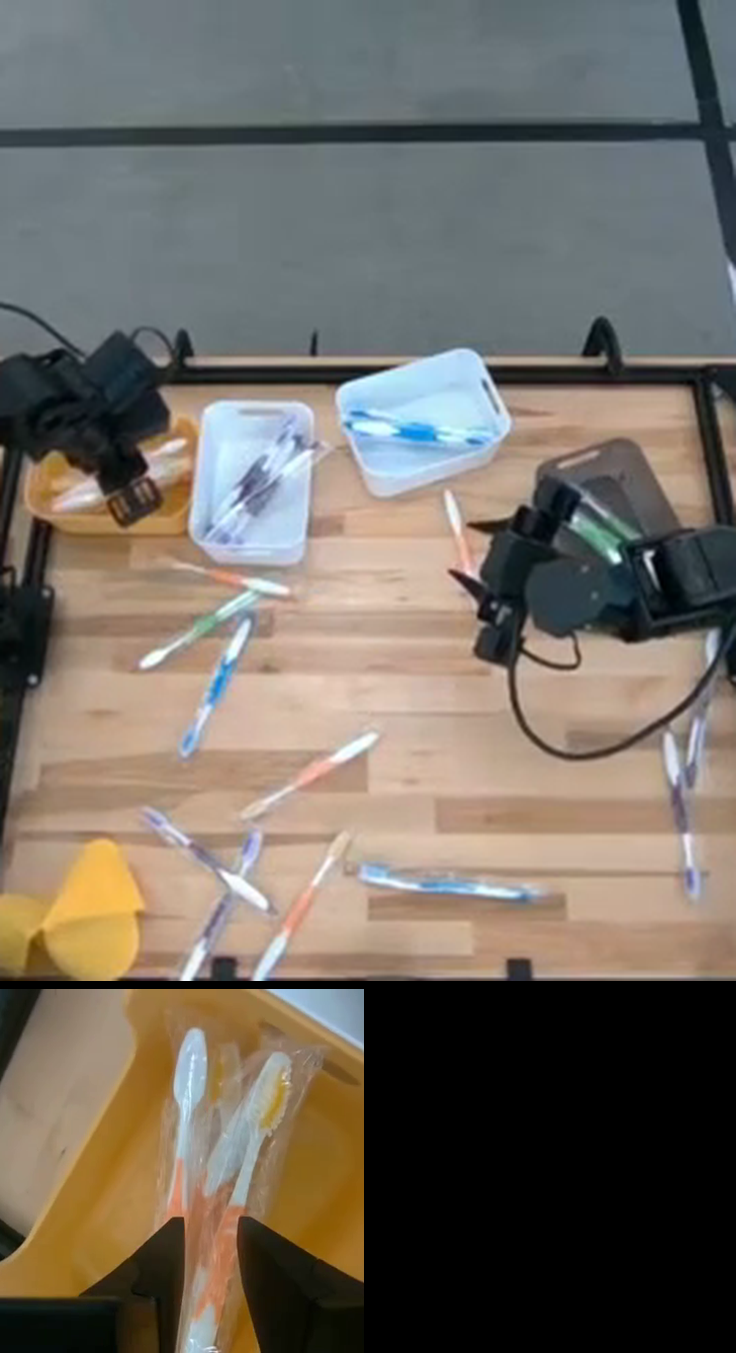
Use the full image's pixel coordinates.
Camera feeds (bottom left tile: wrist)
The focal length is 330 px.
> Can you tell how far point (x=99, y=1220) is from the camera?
222 millimeters
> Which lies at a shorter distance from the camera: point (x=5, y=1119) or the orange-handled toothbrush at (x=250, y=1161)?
The orange-handled toothbrush at (x=250, y=1161)
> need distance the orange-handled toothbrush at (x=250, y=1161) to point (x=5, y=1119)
184 millimeters
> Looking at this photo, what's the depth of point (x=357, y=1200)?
172 millimeters
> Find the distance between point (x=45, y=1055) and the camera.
218 millimeters
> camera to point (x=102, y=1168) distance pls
195 millimeters
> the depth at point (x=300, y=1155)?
190 millimeters
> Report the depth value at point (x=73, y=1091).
218 millimeters
